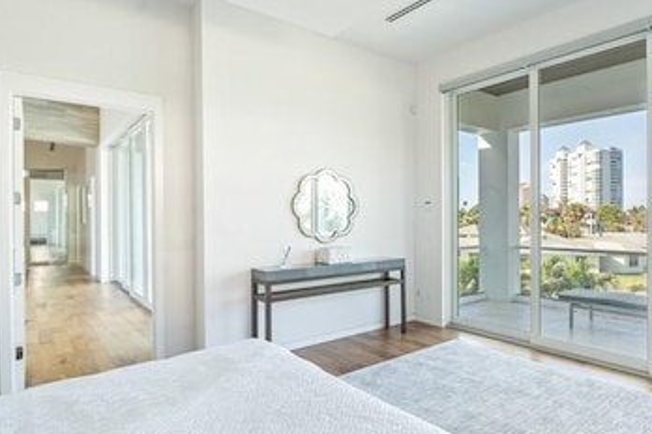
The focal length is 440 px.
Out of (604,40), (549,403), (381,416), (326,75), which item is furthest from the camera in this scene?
(326,75)

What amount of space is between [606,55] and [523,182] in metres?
1.35

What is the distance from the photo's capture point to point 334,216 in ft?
15.2

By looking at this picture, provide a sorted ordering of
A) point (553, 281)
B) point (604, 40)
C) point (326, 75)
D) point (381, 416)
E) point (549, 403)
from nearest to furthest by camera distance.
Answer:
point (381, 416) < point (549, 403) < point (604, 40) < point (553, 281) < point (326, 75)

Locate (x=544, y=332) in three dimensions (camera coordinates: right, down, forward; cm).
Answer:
(206, 108, 372)

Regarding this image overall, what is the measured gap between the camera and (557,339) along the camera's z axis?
358cm

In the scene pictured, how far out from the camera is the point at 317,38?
4554 millimetres

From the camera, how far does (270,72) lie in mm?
4273

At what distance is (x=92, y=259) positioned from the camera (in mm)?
9894

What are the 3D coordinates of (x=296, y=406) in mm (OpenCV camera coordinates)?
(-71, 631, 1508)

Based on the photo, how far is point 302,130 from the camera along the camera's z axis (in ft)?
14.7

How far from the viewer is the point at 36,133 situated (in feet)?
27.3

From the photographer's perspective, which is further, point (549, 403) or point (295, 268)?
point (295, 268)

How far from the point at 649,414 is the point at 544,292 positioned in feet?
5.26

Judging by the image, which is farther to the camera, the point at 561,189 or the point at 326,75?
the point at 326,75

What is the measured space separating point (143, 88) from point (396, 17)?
7.41 feet

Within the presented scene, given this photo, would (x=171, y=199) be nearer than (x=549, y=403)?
No

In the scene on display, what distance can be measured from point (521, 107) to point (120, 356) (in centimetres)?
438

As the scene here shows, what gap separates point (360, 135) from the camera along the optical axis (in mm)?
4825

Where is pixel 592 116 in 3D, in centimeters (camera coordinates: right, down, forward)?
(237, -89, 342)

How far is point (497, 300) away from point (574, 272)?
1018mm

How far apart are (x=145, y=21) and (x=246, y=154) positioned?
1290 mm

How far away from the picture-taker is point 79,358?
4.39m
